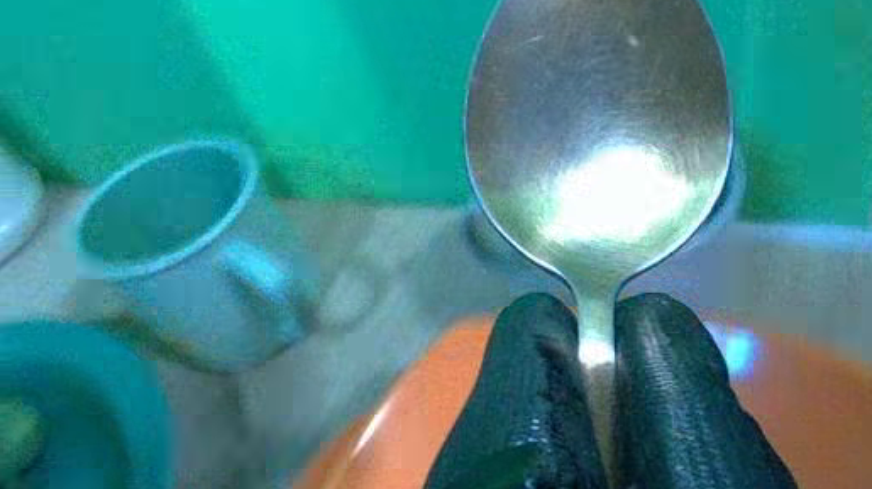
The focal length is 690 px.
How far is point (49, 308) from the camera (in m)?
0.37
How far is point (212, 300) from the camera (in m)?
0.27
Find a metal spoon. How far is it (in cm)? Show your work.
Pixel: (598, 127)
Edges: (494, 228), (730, 106)
Apparent size = √((730 − 494)² + (228 − 106)²) = 266 px
True size ≈ 4.4 cm
Distance = focal length × true size / apparent size = 690 × 4.4 / 266 = 11.4 cm
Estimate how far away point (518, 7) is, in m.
0.12
